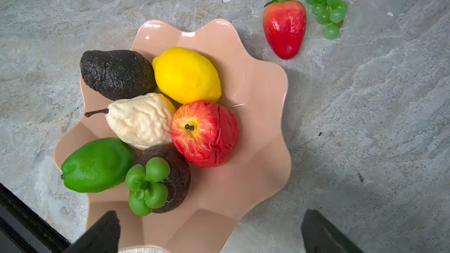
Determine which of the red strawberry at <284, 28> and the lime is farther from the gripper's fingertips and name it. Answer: red strawberry
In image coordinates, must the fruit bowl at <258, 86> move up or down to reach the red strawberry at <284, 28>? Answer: up
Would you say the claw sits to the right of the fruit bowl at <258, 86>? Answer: no
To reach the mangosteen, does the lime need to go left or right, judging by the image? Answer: right
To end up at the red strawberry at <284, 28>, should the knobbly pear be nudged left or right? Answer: right
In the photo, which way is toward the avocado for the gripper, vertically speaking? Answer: up
